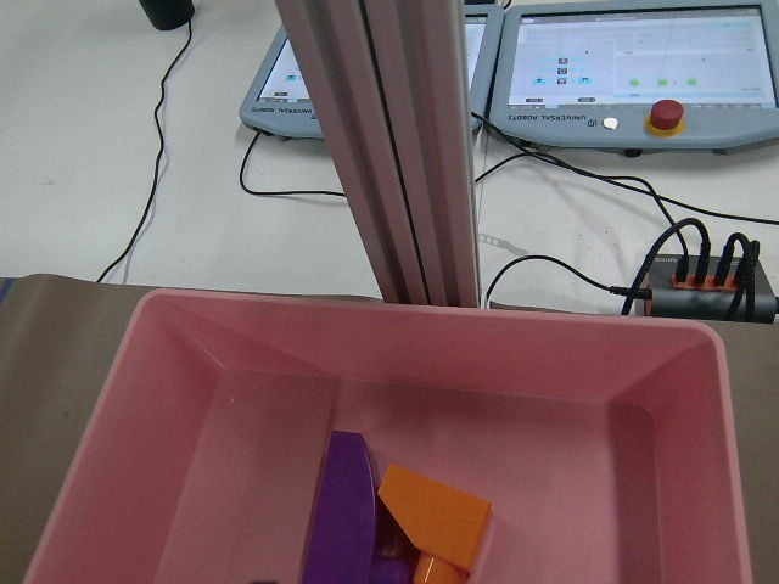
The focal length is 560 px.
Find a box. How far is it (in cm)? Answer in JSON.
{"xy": [588, 425], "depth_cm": 35.6}
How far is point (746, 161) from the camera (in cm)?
56.4
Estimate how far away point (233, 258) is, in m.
0.62
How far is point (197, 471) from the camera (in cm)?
38.6
